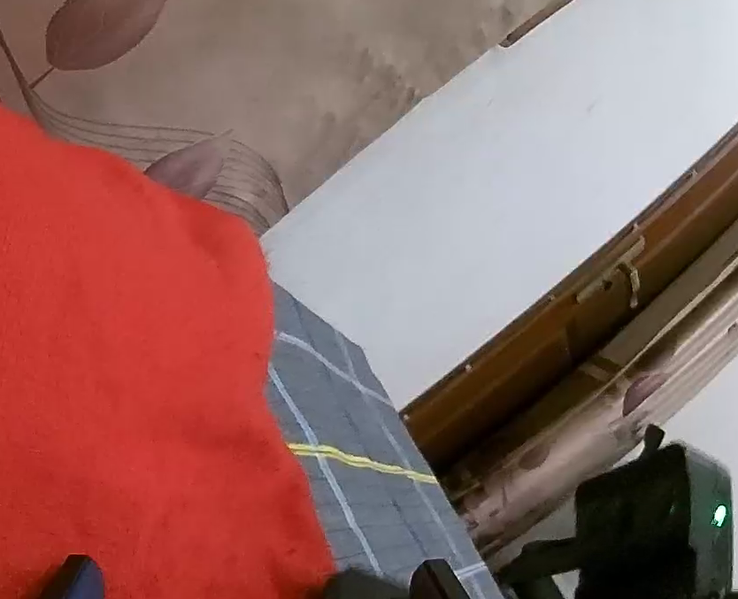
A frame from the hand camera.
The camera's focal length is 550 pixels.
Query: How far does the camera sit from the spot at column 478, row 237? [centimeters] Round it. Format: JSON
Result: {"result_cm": 65}
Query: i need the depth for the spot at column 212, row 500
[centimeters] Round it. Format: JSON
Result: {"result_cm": 16}
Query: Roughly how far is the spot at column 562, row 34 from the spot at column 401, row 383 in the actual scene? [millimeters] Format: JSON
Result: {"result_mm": 535}
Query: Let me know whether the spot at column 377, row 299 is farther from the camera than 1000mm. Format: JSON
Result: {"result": false}
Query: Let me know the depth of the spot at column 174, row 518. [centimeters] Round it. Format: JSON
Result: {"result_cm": 14}
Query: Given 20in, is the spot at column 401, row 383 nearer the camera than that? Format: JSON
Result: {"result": false}
